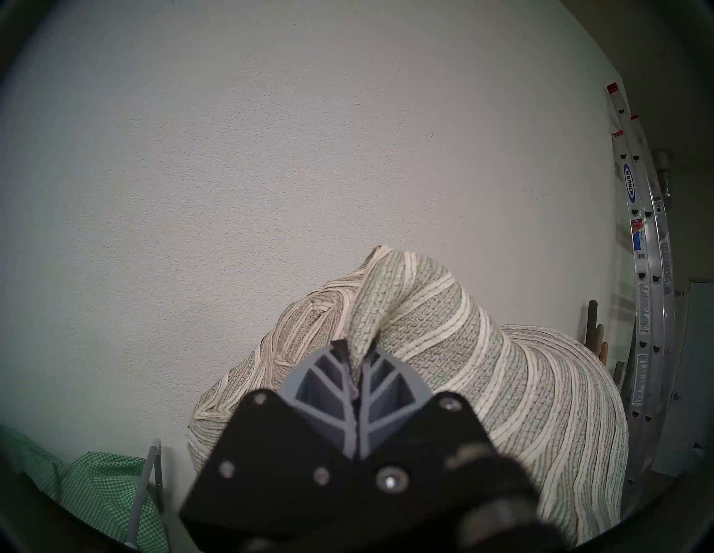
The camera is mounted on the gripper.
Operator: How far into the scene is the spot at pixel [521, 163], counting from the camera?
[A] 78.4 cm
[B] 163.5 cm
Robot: A
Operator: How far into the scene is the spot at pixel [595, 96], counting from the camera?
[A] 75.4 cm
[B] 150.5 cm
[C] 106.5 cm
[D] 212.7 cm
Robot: C
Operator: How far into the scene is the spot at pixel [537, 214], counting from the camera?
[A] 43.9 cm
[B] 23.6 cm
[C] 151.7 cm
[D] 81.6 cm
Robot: D
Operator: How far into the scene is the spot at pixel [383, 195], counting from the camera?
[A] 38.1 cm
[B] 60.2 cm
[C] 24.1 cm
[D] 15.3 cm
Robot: B
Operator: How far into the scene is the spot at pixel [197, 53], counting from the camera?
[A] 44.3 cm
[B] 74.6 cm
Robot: A
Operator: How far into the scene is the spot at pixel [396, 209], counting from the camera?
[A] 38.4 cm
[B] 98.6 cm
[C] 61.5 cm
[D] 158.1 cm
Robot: C
